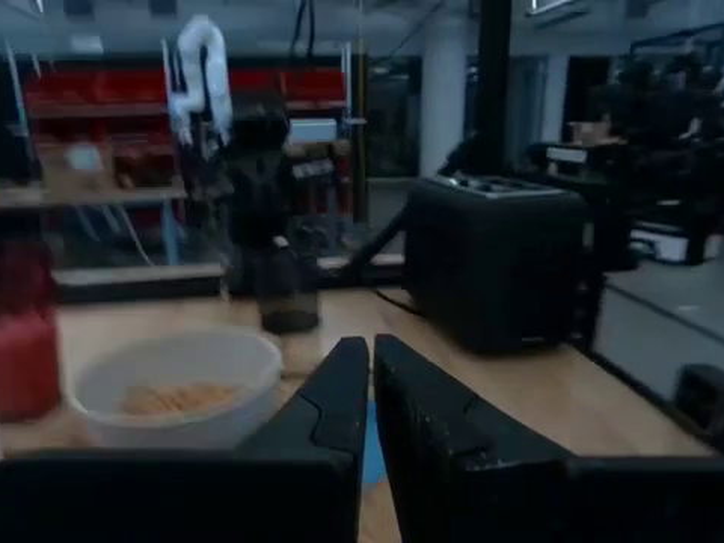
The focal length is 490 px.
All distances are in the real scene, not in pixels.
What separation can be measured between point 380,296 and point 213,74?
2333 mm

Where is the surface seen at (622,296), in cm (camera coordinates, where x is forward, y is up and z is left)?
(339.8, -16.9, -175.4)

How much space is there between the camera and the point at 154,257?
3730 mm

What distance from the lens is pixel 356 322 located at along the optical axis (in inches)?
25.95

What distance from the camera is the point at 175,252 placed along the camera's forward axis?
3173 mm

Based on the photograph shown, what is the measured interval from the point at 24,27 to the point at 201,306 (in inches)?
187.84

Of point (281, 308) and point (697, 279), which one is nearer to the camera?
point (281, 308)

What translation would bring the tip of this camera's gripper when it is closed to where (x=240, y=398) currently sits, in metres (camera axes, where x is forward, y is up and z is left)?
(0.204, -0.063, 0.083)

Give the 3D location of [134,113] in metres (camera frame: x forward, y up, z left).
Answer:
(4.336, 1.442, 2.077)

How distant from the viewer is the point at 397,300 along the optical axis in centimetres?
71.1

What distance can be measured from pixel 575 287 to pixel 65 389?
0.56 metres

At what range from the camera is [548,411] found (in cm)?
45.8

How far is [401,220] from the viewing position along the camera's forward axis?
0.78 m

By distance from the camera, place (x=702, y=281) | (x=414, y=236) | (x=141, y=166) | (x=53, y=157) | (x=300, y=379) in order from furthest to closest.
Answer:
(x=702, y=281) → (x=141, y=166) → (x=53, y=157) → (x=414, y=236) → (x=300, y=379)

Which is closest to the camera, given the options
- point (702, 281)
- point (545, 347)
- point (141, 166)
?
point (545, 347)

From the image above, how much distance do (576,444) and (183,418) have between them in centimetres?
31.6

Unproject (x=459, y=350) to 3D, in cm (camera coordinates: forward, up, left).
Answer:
(57.8, -9.3, -11.3)

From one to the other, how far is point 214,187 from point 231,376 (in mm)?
255

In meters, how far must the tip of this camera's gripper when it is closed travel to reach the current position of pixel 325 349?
0.48

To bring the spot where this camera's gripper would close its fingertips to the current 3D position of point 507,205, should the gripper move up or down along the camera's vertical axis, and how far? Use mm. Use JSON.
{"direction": "up", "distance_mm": 88}

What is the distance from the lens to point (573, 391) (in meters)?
0.49

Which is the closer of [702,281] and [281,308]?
[281,308]

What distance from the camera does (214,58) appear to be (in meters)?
2.60

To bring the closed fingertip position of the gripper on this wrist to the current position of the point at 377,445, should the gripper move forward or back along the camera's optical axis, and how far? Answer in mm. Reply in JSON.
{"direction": "forward", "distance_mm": 262}

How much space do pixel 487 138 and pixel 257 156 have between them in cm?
36.7

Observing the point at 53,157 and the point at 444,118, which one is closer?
the point at 53,157

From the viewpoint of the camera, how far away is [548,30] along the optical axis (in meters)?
5.29
